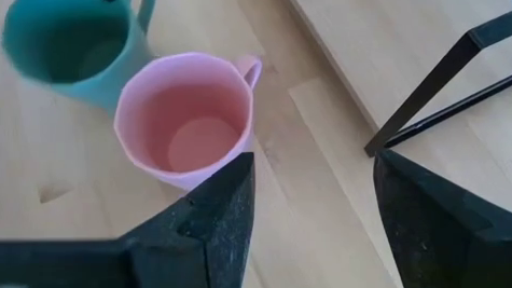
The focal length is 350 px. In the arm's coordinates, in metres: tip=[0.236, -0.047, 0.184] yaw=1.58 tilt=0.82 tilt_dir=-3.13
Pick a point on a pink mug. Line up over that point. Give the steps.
Pink mug: pixel (185, 128)
Spot straight below the gripper: (296, 244)
Offset right in the image ≈ -0.099 m
Offset up in the image ≈ 0.098 m
Image right, in the arm's axes = (cos(yaw), sin(yaw)) = (cos(1.58), sin(1.58)) = (-0.009, 1.000)
Image up, in the arm's axes = (-sin(yaw), cos(yaw)) = (-1.000, -0.009)
Move = offset right × image right + offset up × image up = -0.099 × (-0.009, 1.000) + 0.098 × (-1.000, -0.009) = (-0.097, -0.100) m
New position = tip + move = (0.236, -0.047) + (-0.097, -0.100) = (0.139, -0.147) m
Length of the move = √((-0.097)² + (-0.100)²) = 0.139 m
Lined up already (within 0.02 m)? 0.139 ≥ 0.02, so no
